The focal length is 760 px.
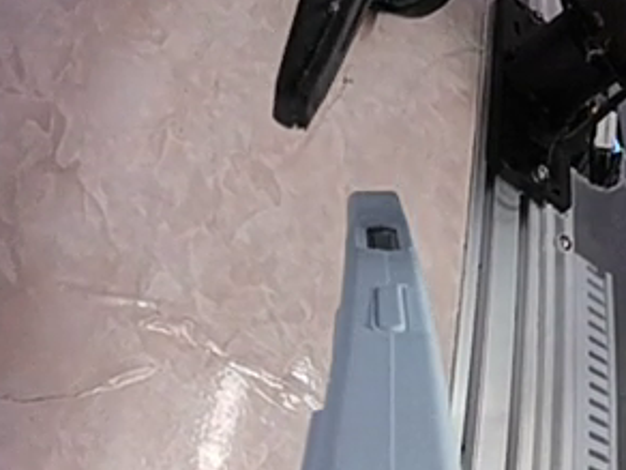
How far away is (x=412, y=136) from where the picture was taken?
1.406 feet

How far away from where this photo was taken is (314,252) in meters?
0.348

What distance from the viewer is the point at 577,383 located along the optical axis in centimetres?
41.1

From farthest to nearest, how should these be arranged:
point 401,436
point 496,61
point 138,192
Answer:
point 496,61 → point 138,192 → point 401,436

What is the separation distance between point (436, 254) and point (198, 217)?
5.44 inches

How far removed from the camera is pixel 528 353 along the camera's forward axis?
400 mm

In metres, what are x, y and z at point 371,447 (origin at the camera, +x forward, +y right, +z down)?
(0.065, 0.005, 0.019)

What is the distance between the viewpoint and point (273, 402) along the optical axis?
29.9cm

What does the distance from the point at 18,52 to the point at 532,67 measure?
33.9 cm

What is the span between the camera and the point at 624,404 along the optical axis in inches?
16.91

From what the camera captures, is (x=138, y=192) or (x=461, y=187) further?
(x=461, y=187)

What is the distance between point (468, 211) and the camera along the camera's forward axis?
0.429 m

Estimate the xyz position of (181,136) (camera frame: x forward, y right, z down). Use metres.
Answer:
(0.333, -0.059, -0.043)

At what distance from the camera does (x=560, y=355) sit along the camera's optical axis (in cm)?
41.5

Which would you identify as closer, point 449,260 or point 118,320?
point 118,320

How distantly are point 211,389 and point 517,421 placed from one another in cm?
17.0

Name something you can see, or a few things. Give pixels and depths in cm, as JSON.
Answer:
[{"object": "metal rail", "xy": [534, 363], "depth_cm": 39.9}]

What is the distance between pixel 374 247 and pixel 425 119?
345 mm
